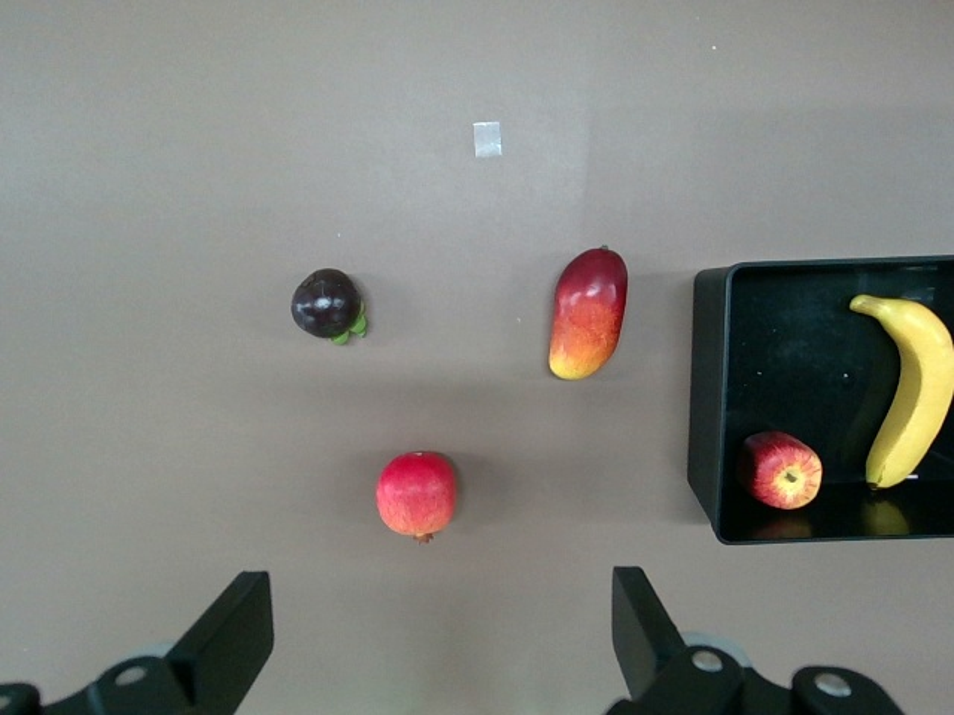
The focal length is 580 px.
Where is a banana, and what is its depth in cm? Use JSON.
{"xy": [918, 408], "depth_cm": 53.5}
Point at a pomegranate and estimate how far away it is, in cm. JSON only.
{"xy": [415, 484], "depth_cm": 52.3}
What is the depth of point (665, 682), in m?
0.100
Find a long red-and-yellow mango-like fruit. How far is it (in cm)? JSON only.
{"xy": [591, 286], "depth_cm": 49.5}
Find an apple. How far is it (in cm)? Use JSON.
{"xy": [780, 469], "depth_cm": 52.0}
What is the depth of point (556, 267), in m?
0.544
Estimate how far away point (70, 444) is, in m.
0.582
